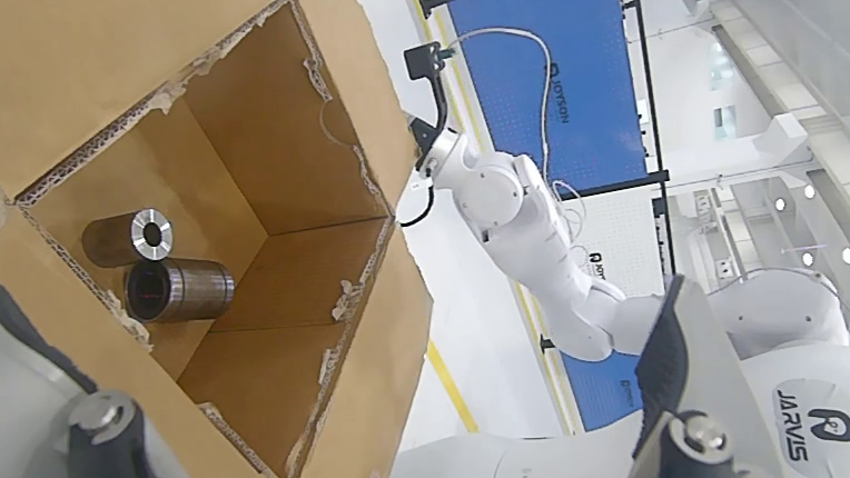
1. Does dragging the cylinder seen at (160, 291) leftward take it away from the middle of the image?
Yes
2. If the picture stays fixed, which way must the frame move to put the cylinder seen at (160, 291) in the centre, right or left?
Left
